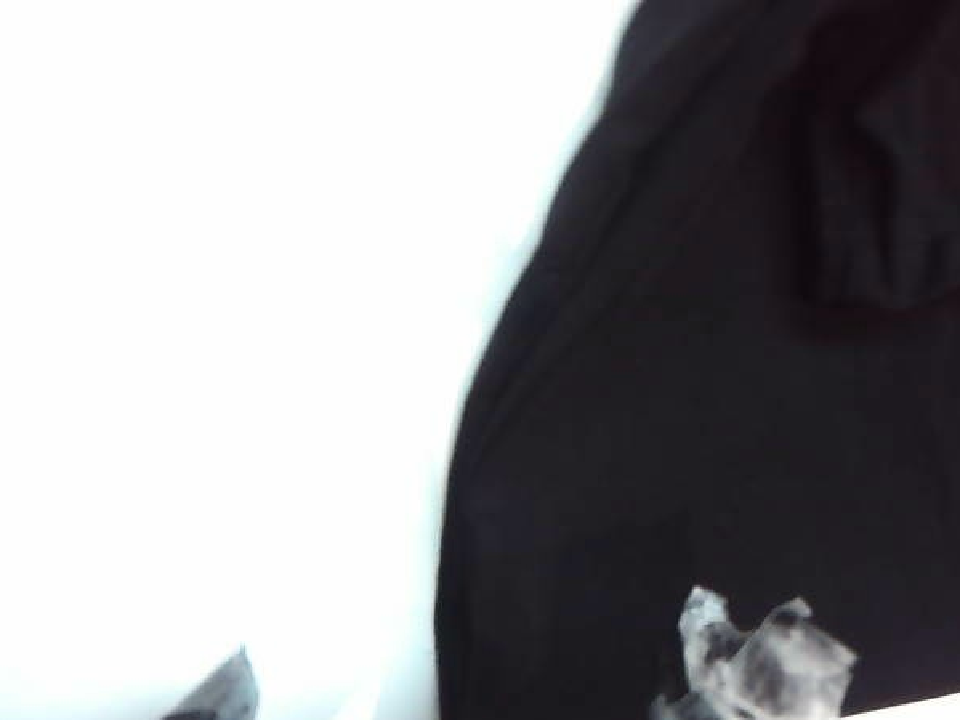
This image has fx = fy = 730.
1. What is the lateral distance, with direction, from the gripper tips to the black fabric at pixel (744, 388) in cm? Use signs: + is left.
-5.8
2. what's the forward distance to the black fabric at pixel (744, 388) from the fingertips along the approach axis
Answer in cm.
7.9
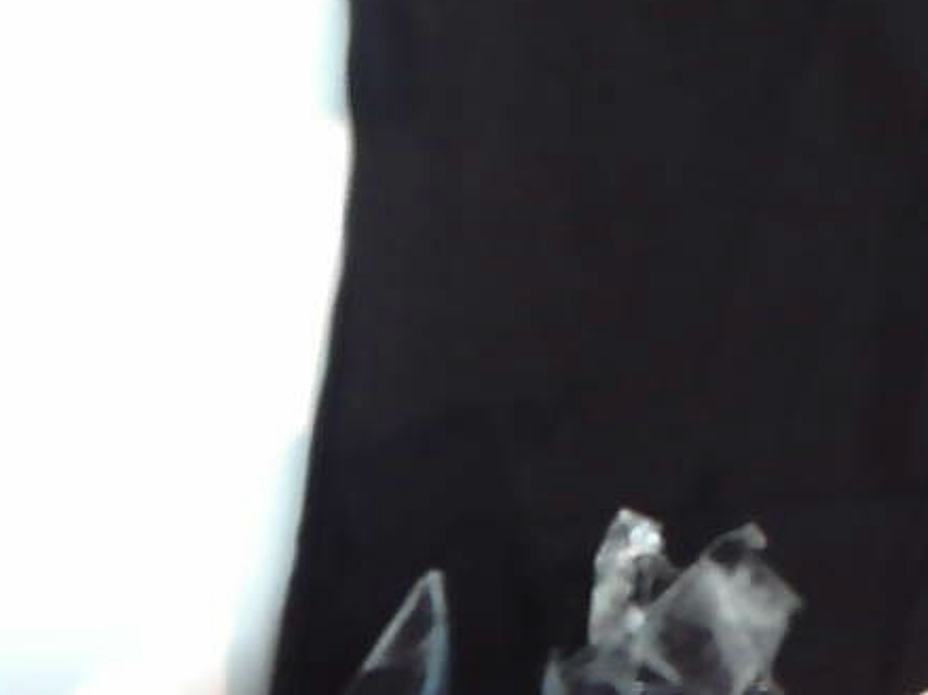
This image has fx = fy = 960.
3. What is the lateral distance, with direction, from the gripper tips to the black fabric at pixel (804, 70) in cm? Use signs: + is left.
-4.5
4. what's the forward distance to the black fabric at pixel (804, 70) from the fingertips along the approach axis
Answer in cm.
10.1
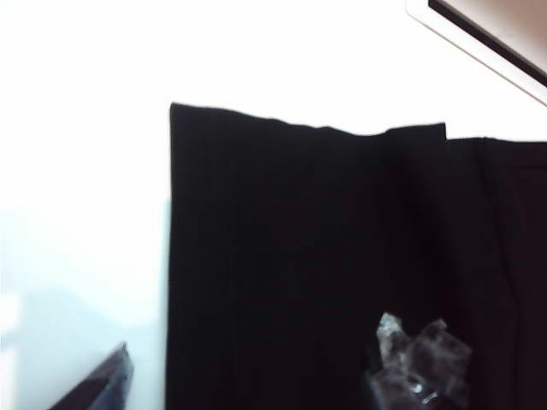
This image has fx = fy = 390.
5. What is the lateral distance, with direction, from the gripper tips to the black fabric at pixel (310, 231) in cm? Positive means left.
-2.0
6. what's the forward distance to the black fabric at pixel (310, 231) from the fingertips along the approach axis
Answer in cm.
6.0
